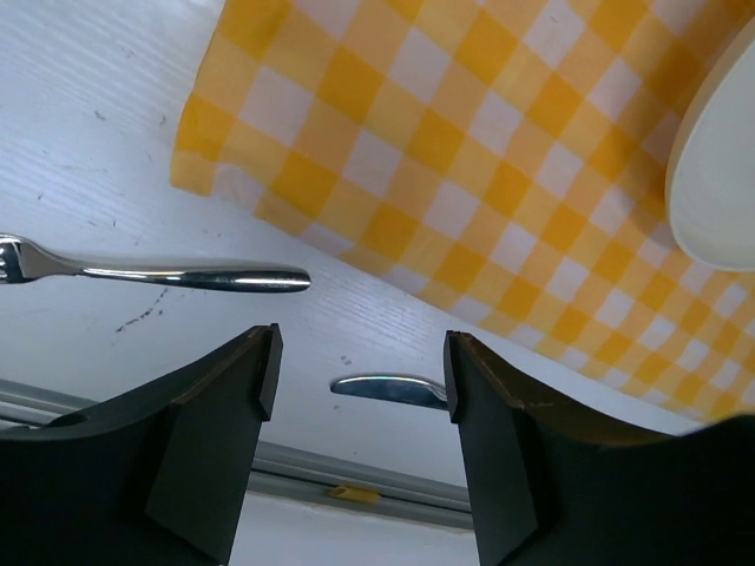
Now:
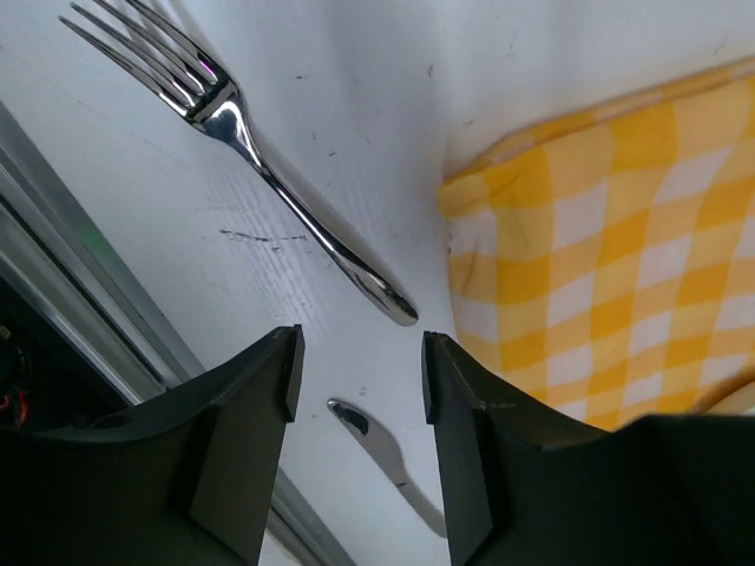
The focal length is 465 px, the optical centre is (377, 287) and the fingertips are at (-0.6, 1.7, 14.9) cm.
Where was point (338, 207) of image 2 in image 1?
[160, 250]
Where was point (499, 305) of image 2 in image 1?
[316, 219]
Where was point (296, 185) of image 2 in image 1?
[120, 261]
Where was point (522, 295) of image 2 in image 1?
[319, 196]
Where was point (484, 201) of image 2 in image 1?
[206, 162]
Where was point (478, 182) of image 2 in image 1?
[186, 154]
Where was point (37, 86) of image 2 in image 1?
out of view
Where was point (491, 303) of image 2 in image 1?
[311, 222]
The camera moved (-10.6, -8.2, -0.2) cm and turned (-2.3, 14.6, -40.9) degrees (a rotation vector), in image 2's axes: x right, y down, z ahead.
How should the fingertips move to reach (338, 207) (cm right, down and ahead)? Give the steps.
Match in image 1: (160, 250)
Lens distortion: small
Without the rotation = (160, 250) rotated by (2.3, -14.6, 40.9) degrees = (104, 25)
Shift in x = 104 - 338 = -234 px
Pixels from centre = 104 - 377 = -273 px
Depth = (focal length * move right - pixels from centre * move ahead) / shift = (465 * (-10.6) - (-273) * (-0.2)) / (-234) = (-4929 - 54.6) / (-234) = -4983.6 / (-234) = 21.3 cm
Right of the camera = (x - centre x) * depth / focal length = (338 - 377) * 21.3 / 465 = -1.8 cm
Down from the camera = (y - centre y) * depth / focal length = (207 - 287) * 21.3 / 465 = -3.7 cm
Offset = (right, down, depth) - fingertips = (-1.8, -3.7, 21.3) - (-0.6, 1.7, 14.9) = (-1.2, -5.4, 6.4) cm
Between the fingers? no
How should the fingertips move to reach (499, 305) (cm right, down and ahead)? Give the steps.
Match in image 1: (316, 219)
Lens distortion: small
Without the rotation = (316, 219) rotated by (2.3, -14.6, 40.9) degrees = (270, 130)
Shift in x = 270 - 499 = -229 px
Pixels from centre = 270 - 377 = -107 px
Depth = (focal length * move right - pixels from centre * move ahead) / shift = (465 * (-10.6) - (-107) * (-0.2)) / (-229) = (-4929 - 21.4) / (-229) = -4950.4 / (-229) = 21.6 cm
Right of the camera = (x - centre x) * depth / focal length = (499 - 377) * 21.6 / 465 = 5.7 cm
Down from the camera = (y - centre y) * depth / focal length = (305 - 287) * 21.6 / 465 = 0.8 cm
Offset = (right, down, depth) - fingertips = (5.7, 0.8, 21.6) - (-0.6, 1.7, 14.9) = (6.3, -0.9, 6.7) cm
Between the fingers? no
